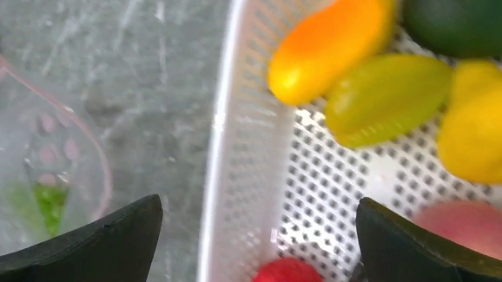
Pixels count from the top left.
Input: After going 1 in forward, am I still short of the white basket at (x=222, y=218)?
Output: yes
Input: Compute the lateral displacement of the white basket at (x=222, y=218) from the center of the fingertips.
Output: 1.2 in to the left
